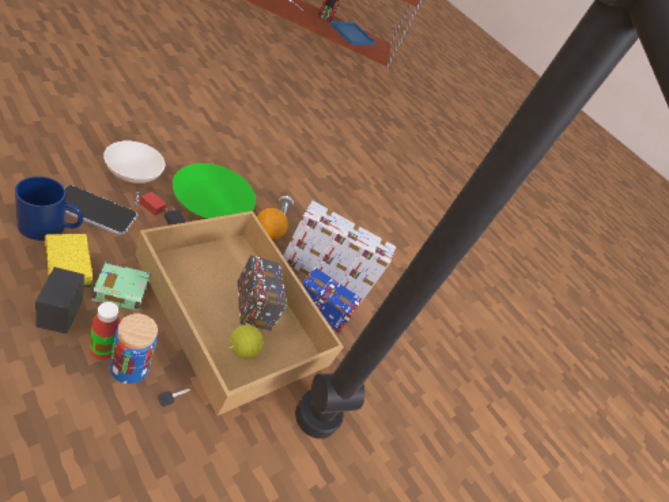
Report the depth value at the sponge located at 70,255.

91.2 centimeters

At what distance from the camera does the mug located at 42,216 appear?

90.5 centimeters

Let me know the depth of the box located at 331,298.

104.9 centimeters

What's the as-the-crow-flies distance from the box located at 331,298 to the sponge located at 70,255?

51.3 centimeters

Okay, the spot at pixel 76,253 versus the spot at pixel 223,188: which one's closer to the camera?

The spot at pixel 76,253

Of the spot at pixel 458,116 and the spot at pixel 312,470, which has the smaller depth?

The spot at pixel 312,470

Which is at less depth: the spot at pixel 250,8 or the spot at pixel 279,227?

The spot at pixel 279,227

